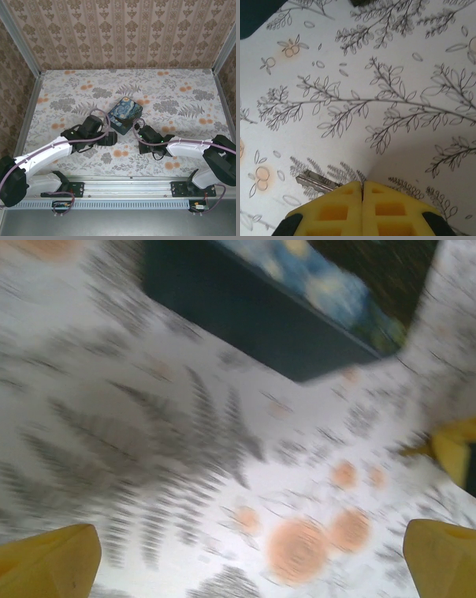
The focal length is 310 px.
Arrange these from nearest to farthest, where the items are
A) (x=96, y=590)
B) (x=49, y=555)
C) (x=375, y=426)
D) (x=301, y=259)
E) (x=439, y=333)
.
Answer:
(x=49, y=555) < (x=301, y=259) < (x=96, y=590) < (x=375, y=426) < (x=439, y=333)

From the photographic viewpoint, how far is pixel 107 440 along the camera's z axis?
0.538 feet

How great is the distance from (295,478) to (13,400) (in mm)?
161

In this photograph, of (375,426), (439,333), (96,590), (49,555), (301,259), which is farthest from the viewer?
(439,333)

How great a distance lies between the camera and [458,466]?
198mm

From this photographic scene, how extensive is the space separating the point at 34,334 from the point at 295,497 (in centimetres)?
17.2

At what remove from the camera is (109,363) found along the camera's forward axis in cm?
16.7

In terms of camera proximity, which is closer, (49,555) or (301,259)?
(49,555)

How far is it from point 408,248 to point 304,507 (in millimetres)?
150

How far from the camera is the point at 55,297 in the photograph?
0.162m

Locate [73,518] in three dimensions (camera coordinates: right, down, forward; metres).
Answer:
(-0.084, 0.050, 0.156)

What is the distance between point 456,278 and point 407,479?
0.177 meters

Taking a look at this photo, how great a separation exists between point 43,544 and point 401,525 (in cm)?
22.3

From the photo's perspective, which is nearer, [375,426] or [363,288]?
[363,288]

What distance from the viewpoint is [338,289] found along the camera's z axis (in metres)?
0.124

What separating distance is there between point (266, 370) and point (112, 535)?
12.8 centimetres

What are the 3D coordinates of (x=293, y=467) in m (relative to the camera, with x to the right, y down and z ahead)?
(0.035, 0.031, 0.195)

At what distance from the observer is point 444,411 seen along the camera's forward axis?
23.8 centimetres

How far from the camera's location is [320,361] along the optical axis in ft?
0.511

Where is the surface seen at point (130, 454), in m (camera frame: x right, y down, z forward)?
(-0.058, 0.019, 0.167)

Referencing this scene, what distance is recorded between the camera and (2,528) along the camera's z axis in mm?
147

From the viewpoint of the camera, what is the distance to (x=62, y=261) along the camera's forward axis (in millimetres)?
164

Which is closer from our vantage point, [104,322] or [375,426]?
[104,322]
